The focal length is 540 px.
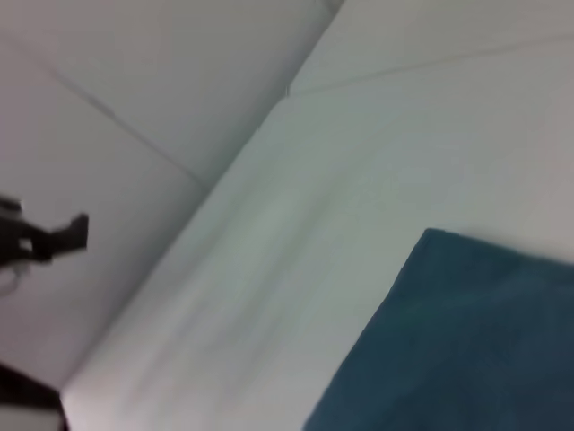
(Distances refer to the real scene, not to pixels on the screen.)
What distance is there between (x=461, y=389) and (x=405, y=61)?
441mm

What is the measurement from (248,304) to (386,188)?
0.609 feet

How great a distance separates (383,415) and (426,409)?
3.3cm

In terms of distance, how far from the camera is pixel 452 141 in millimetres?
497

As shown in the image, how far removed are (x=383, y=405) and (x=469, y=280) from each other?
4.09 inches

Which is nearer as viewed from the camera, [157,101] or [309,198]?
[309,198]

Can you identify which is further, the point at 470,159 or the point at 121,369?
the point at 121,369

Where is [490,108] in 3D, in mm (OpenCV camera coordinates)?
(176, -98, 487)

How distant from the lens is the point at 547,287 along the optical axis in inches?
13.15

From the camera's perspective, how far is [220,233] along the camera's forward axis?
73.2cm

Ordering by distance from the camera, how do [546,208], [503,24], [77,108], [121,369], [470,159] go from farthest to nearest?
[77,108] > [121,369] > [503,24] > [470,159] > [546,208]

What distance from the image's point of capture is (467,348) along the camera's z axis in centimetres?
34.7

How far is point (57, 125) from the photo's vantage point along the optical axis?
0.810 metres

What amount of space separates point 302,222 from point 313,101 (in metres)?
0.261

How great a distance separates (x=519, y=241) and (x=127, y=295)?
625 millimetres

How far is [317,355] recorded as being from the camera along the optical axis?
0.441 meters

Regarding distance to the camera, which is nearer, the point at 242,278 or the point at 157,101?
the point at 242,278

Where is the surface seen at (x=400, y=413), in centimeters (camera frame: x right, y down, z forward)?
(7.0, 12.5, 35.1)

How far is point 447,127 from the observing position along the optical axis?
515mm

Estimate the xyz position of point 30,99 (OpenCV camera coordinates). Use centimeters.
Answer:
(-37.5, -17.1, 78.9)

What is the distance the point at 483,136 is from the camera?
1.538 feet

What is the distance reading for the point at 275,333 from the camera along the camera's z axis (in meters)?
0.501

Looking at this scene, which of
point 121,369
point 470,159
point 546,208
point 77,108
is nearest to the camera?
point 546,208
